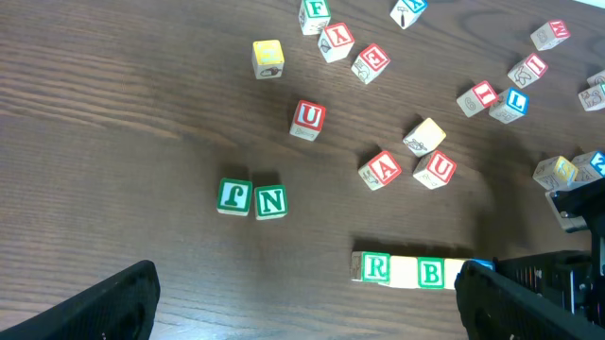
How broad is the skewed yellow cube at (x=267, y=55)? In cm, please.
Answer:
approx. 3.5cm
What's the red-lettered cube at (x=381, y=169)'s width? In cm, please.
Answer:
approx. 3.9cm
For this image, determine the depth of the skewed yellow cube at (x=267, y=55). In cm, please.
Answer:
approx. 33.9cm
